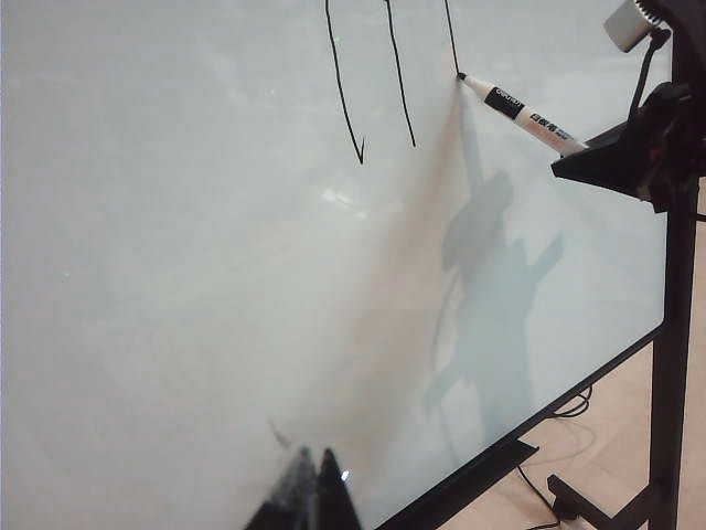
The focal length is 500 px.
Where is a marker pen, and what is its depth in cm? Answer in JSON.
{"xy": [496, 98], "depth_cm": 40.9}
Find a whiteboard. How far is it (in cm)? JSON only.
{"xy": [232, 295], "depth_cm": 36.4}
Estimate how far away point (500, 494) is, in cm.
127.2
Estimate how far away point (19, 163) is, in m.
0.278
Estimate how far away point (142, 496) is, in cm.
37.5
